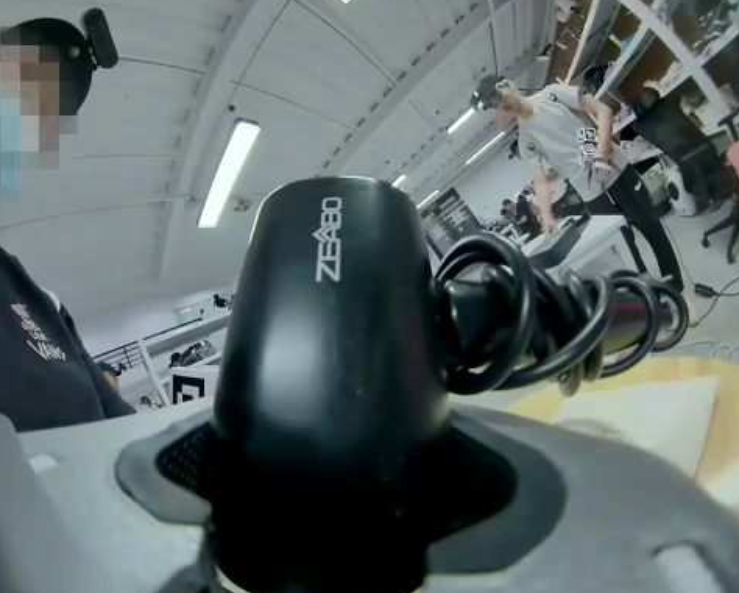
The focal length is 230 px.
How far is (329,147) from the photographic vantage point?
2769 millimetres

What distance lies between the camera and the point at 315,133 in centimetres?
239.4

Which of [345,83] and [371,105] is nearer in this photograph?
[345,83]

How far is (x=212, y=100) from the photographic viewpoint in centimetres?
111.5

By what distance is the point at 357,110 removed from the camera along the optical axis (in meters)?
2.411

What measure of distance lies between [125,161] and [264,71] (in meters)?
1.392

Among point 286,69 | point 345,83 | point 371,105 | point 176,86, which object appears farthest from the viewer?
point 371,105

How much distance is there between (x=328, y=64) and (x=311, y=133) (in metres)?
0.840

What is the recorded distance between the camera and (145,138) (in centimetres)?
112.7

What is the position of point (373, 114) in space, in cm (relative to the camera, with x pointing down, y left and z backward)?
(-226.8, -12.6, -254.0)

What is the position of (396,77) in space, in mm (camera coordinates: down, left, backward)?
(-2539, -426, -2183)

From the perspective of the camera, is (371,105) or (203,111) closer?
(203,111)

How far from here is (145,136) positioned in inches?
44.03

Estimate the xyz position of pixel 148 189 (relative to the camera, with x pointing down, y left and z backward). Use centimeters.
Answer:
(-102.4, 205.7, -152.7)

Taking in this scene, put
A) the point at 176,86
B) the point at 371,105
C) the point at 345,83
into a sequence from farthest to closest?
the point at 371,105 → the point at 345,83 → the point at 176,86

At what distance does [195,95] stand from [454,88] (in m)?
3.620

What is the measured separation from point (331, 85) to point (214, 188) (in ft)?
5.123

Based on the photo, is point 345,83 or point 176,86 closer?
point 176,86

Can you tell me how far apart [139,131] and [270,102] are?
117.4cm

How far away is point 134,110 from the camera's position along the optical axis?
888 millimetres

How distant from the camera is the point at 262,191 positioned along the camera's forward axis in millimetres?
2752

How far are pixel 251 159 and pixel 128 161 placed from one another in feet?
4.157

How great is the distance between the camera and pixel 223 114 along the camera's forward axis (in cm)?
146.1
